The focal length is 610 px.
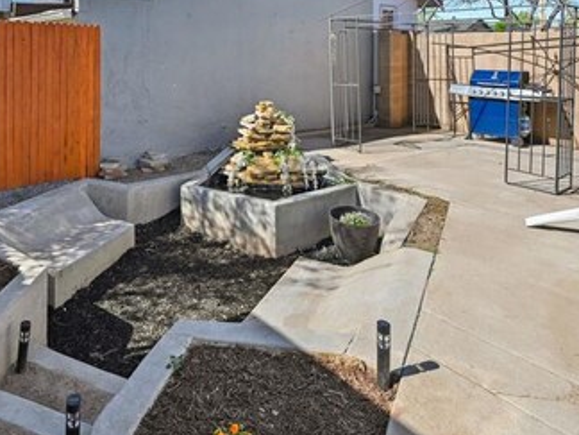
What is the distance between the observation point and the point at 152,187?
7.38 metres

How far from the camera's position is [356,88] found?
496 inches

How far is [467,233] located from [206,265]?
2.46 m

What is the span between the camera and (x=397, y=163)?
9156 millimetres

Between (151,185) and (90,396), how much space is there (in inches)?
162

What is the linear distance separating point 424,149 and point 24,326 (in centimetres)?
813

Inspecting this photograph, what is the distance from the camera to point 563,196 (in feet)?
24.6

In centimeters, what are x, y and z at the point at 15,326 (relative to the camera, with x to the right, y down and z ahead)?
(-179, 72, 376)

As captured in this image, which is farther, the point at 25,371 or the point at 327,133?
the point at 327,133

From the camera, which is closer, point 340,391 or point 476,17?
point 340,391

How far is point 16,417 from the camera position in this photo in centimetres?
284

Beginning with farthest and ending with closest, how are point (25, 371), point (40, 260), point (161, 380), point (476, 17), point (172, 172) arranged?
point (476, 17)
point (172, 172)
point (40, 260)
point (25, 371)
point (161, 380)

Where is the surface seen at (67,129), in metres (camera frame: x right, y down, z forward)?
(-2.79, -1.10, 7.33)

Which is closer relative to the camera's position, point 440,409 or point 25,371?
point 440,409

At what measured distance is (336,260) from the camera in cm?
609

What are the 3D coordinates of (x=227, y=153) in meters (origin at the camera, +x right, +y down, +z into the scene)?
(-0.95, -0.97, 9.22)

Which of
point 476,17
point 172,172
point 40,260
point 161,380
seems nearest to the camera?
point 161,380

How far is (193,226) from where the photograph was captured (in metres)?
7.18

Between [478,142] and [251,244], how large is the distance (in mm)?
6482

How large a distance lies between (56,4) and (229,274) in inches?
334

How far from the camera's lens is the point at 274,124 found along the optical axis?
740cm

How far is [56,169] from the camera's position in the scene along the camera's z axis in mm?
7243

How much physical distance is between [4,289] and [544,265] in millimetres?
4040
